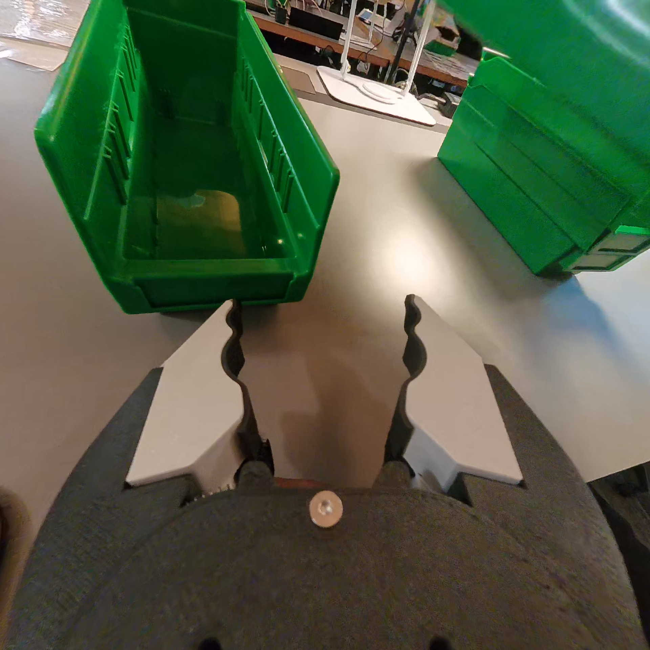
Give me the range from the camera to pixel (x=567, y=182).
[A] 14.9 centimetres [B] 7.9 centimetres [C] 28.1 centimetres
C
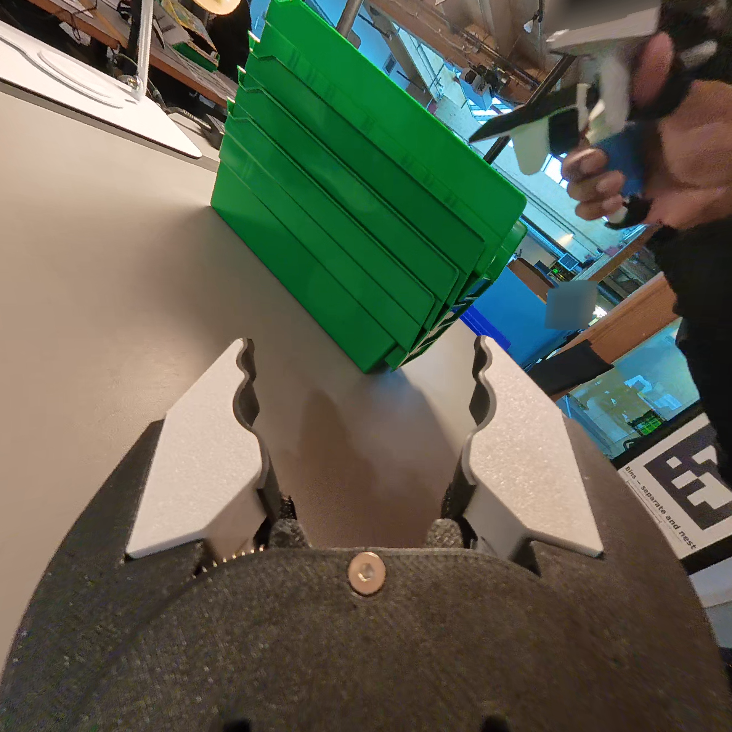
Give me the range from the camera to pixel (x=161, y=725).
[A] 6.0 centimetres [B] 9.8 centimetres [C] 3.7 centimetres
C
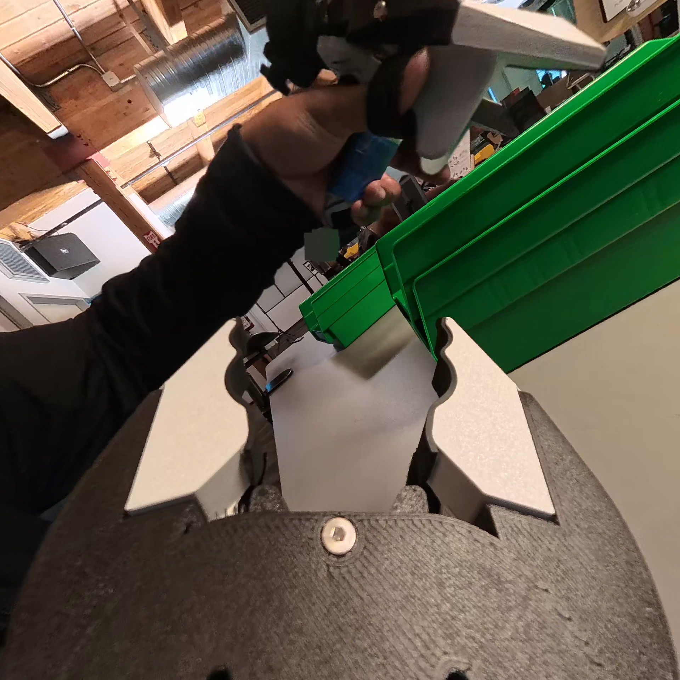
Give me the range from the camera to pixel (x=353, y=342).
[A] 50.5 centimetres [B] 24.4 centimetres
A
